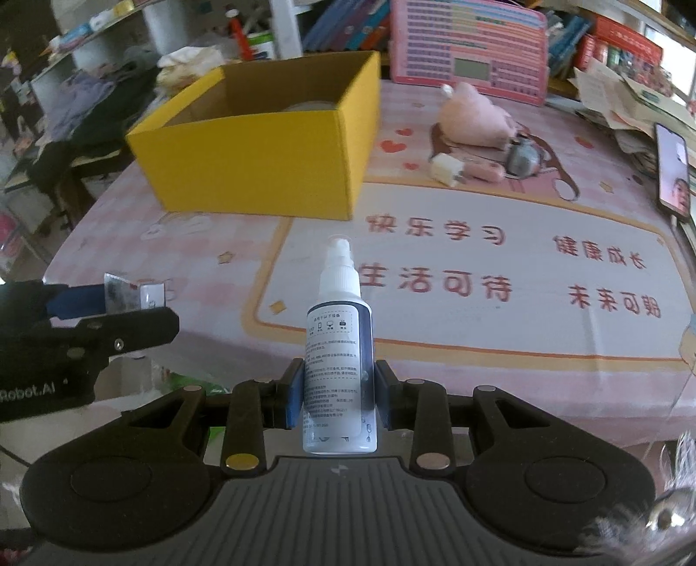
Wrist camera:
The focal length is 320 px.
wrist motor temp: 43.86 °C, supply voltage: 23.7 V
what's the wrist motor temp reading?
The wrist motor temperature is 43.86 °C.

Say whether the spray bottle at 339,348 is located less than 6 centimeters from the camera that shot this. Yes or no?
No.

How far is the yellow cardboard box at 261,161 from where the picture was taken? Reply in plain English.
Measured from the camera, the yellow cardboard box at 261,161 is 27.3 centimeters away.

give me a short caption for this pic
A robot gripper holds a small white bottle in front of a cluttered table.

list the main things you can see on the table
Box, soft toy, phone, papers, books

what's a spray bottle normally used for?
It's used to spray a liquid as a fine mist.

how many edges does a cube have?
A cube has 12 edges.

